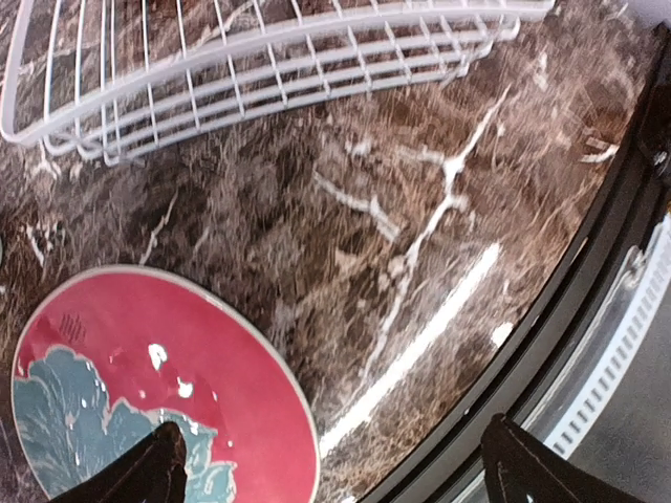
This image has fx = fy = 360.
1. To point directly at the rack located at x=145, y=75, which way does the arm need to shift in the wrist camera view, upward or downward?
Move the hand up.
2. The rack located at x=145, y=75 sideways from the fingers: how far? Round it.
8 centimeters to the left or so.
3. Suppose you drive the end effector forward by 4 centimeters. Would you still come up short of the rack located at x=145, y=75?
Yep.
